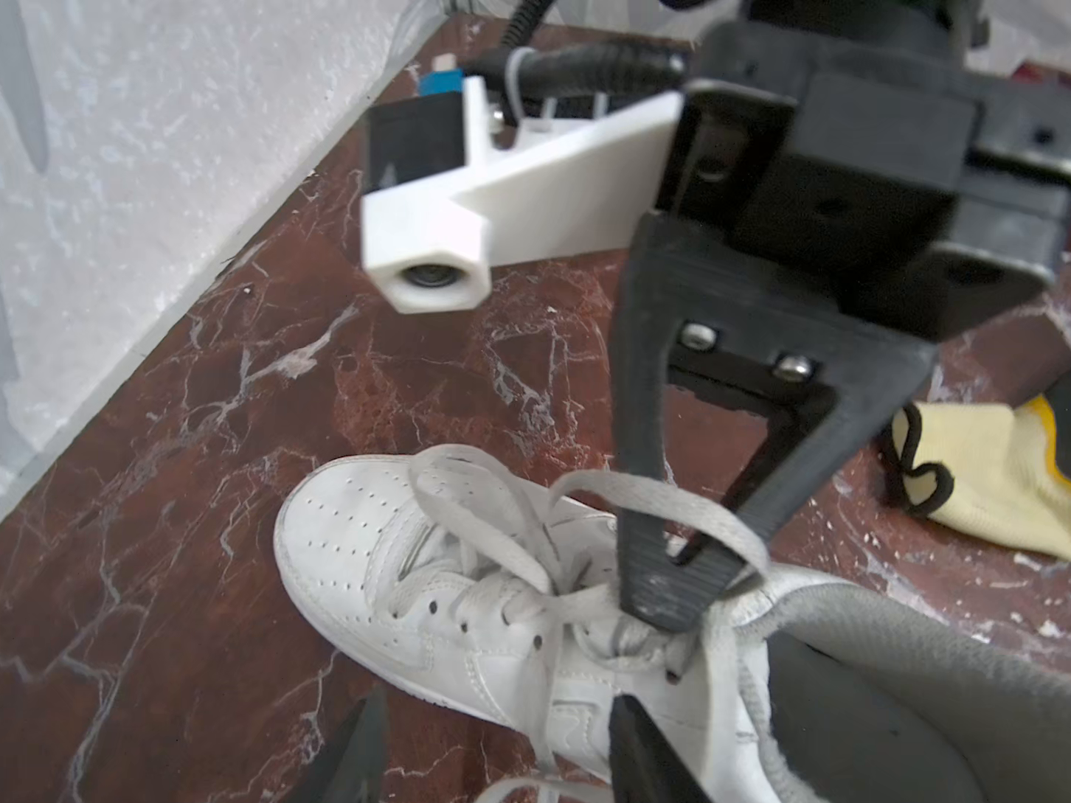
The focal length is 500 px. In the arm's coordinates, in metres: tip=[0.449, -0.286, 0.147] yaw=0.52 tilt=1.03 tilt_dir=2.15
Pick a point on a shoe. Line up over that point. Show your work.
Shoe: pixel (890, 753)
Spot straight below the gripper: (526, 754)
Offset right in the image ≈ 0.124 m
Offset up in the image ≈ -0.003 m
Image right, in the arm's axes = (cos(yaw), sin(yaw)) = (cos(0.52), sin(0.52)) = (0.868, 0.497)
Image up, in the arm's axes = (-sin(yaw), cos(yaw)) = (-0.497, 0.868)
Move = offset right × image right + offset up × image up = 0.124 × (0.868, 0.497) + (-0.003) × (-0.497, 0.868) = (0.109, 0.059) m
Target = tip + move = (0.449, -0.286) + (0.109, 0.059) = (0.558, -0.227) m
Distance to move = √(0.109² + 0.059²) = 0.124 m
Lined up before moving (within 0.02 m)? 0.124 ≥ 0.02, so no
